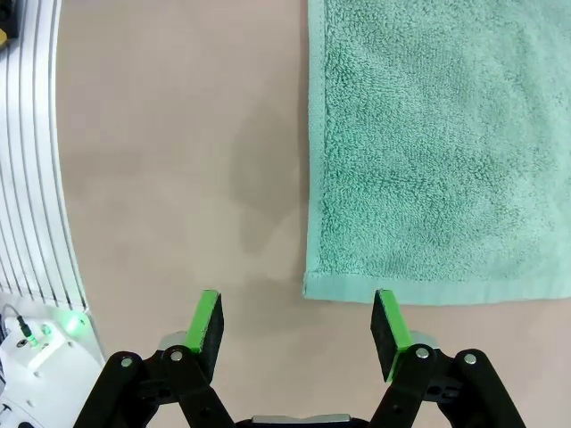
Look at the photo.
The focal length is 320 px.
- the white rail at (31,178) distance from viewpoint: 31 cm
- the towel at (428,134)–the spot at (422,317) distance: 11 cm
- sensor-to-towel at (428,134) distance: 15 cm
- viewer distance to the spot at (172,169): 16 cm
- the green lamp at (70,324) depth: 36 cm
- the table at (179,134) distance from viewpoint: 15 cm
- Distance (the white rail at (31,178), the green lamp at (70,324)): 20 cm
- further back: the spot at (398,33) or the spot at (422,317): the spot at (422,317)
